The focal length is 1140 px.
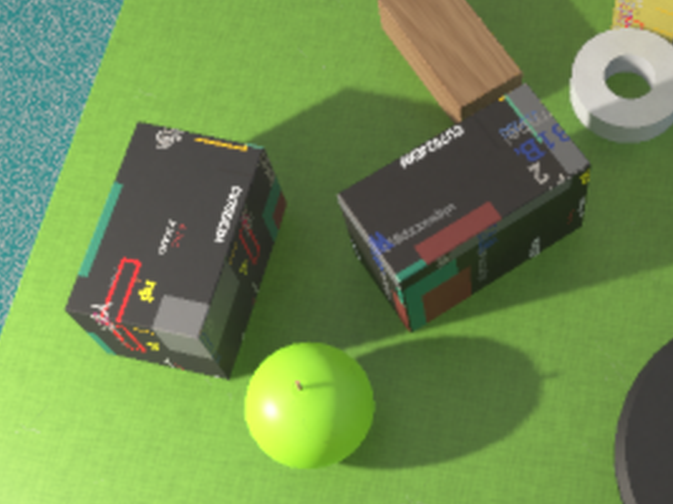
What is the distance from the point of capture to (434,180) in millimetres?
612

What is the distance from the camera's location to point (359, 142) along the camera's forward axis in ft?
2.354

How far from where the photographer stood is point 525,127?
0.617 m

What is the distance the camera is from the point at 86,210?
0.722 meters

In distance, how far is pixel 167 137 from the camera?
65.2 cm

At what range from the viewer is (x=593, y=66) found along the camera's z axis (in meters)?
0.696

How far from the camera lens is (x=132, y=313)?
61.2 cm

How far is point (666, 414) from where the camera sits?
0.602 m

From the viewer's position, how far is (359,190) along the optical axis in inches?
24.21
